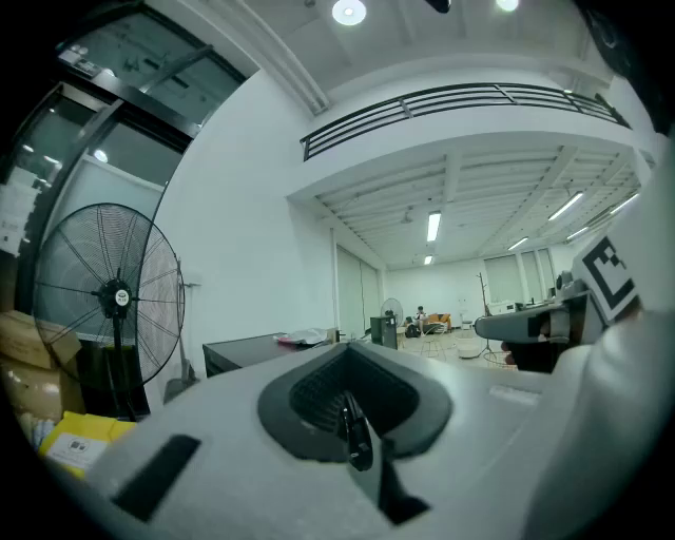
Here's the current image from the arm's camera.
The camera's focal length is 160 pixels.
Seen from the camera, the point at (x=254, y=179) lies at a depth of 1.4 meters.
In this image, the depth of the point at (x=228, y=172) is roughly 1.1 meters.
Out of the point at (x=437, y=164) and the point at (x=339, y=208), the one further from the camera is the point at (x=339, y=208).
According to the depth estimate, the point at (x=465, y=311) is 4.8 meters from the camera.
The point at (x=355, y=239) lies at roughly 3.6 meters from the camera.
